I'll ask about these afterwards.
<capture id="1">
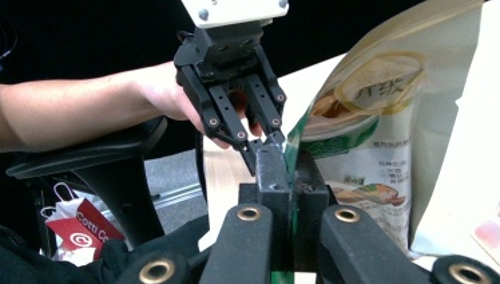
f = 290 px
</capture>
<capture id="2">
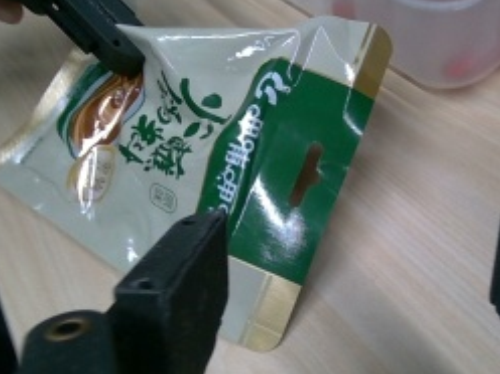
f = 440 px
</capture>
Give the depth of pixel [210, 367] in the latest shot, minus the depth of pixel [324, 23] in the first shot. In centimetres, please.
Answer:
-84.6
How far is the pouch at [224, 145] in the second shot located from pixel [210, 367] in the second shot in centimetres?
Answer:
7.9
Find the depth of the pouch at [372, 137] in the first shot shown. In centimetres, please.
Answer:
15.1
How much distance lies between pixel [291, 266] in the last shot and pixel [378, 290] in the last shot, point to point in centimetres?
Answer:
3.2
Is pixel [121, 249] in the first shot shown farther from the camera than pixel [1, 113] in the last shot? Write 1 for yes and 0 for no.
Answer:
1
